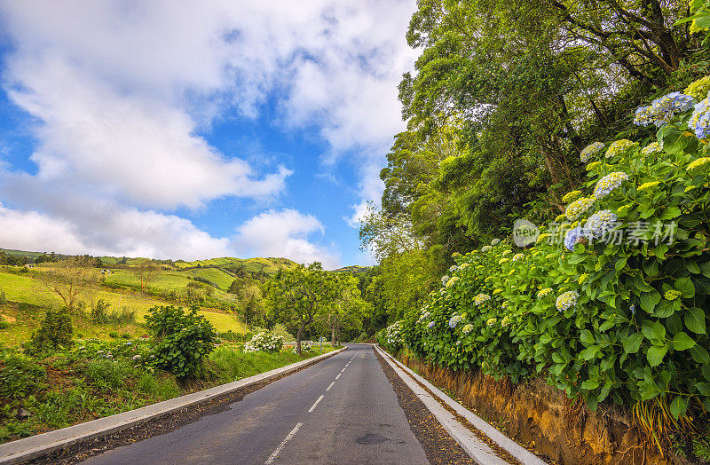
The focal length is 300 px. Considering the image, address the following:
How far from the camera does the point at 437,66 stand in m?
11.4

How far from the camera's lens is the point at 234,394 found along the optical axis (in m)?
9.59

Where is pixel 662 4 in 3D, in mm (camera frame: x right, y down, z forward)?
(8573, -6347, 8500)

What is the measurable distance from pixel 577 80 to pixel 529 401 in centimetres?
859

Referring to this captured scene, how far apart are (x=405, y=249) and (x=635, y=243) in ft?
75.4

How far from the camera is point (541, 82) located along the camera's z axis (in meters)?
7.68

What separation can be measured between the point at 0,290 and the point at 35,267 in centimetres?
1453

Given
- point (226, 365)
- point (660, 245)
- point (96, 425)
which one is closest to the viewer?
point (660, 245)

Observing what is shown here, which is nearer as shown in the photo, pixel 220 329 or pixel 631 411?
pixel 631 411

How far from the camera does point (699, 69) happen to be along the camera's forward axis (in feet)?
15.0

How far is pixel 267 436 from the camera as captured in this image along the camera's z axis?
570 centimetres

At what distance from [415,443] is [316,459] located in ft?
6.09

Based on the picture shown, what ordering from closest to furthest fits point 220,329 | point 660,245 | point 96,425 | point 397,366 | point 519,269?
1. point 660,245
2. point 519,269
3. point 96,425
4. point 397,366
5. point 220,329

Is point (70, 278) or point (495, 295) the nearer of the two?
point (495, 295)

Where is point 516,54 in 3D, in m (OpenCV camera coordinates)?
(4.76, -5.26, 9.02)

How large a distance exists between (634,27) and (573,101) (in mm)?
2403

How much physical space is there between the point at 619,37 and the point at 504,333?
9.46 metres

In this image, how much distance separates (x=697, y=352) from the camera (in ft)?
7.34

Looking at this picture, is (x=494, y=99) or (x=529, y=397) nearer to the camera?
(x=529, y=397)

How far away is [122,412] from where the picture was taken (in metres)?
6.46

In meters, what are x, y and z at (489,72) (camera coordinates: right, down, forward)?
(3.90, -4.65, 8.84)

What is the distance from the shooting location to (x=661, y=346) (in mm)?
2379

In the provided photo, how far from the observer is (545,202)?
8.55m
